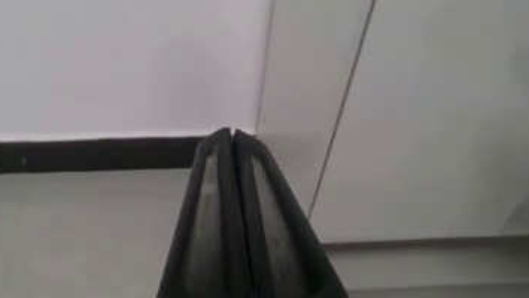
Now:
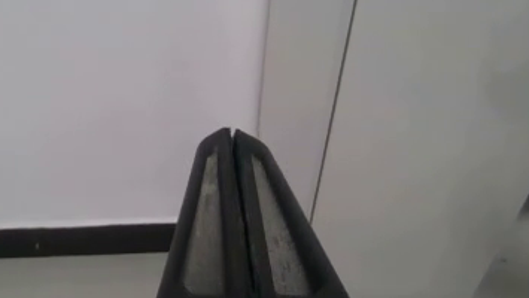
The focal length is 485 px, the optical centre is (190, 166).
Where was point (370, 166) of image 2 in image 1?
[412, 64]
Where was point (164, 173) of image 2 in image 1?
[162, 80]
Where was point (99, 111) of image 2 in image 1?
[85, 4]
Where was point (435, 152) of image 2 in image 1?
[494, 49]
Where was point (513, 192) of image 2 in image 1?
out of view
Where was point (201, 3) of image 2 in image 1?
out of view
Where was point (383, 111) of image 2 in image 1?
out of view
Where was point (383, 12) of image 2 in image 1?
out of view
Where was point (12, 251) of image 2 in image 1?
out of view
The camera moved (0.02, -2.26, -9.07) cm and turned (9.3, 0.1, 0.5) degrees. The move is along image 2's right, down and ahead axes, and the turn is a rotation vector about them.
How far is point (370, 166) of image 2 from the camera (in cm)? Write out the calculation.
In image 1: (412, 64)
Lens distortion: small
Corrected for the turn = (412, 64) rotated by (-9.3, -0.1, -0.5) degrees = (406, 142)
Parallax in x = 406 - 370 = 36 px
Pixels from centre = 406 - 190 = 216 px
Depth = (focal length * move right - pixels from centre * move ahead) / parallax = (485 * 0.02 - 216 * (-9.07)) / 36 = (9.7 - (-1959.12)) / 36 = 1968.82 / 36 = 54.7 cm
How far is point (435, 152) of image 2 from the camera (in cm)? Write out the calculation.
In image 1: (494, 49)
Lens distortion: small
Corrected for the turn = (494, 49) rotated by (-9.3, -0.1, -0.5) degrees = (484, 127)
Parallax in x = 484 - 435 = 49 px
Pixels from centre = 484 - 190 = 294 px
Depth = (focal length * move right - pixels from centre * move ahead) / parallax = (485 * 0.02 - 294 * (-9.07)) / 49 = (9.7 - (-2666.58)) / 49 = 2676.28 / 49 = 54.6 cm
